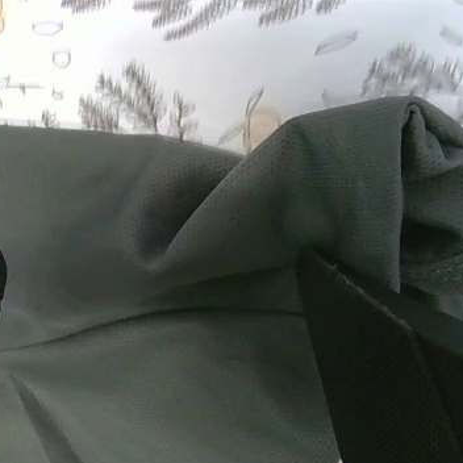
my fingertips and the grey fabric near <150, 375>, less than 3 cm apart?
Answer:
Nope.
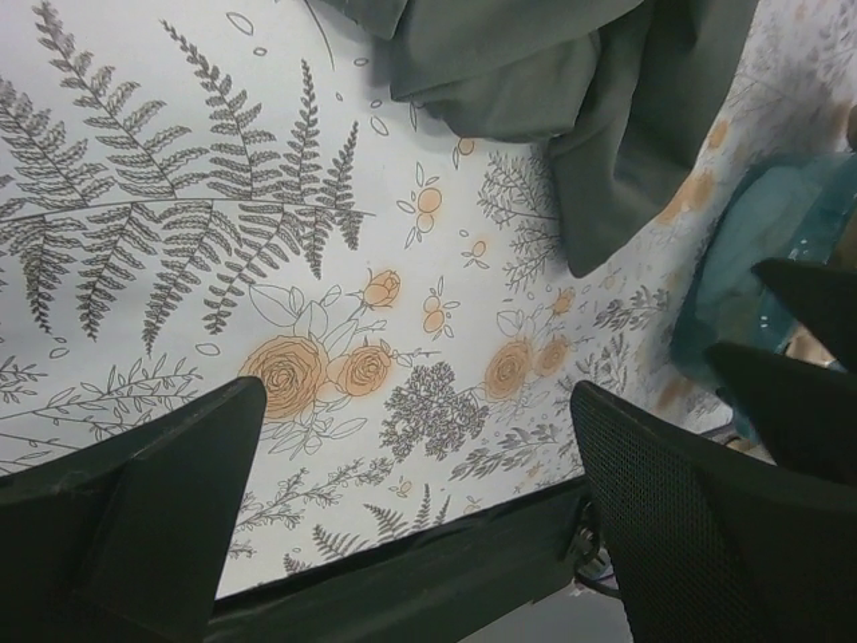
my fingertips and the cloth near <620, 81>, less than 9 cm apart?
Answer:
Nope.
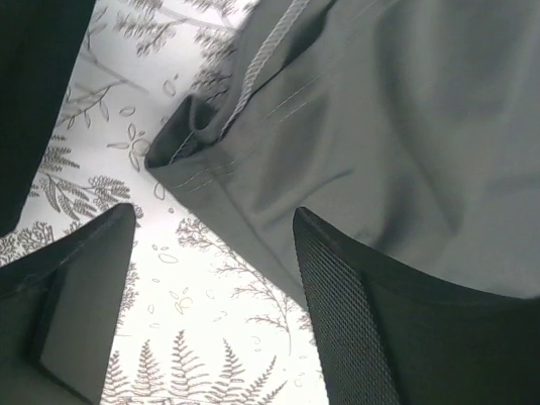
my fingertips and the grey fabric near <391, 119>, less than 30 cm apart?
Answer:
Yep.
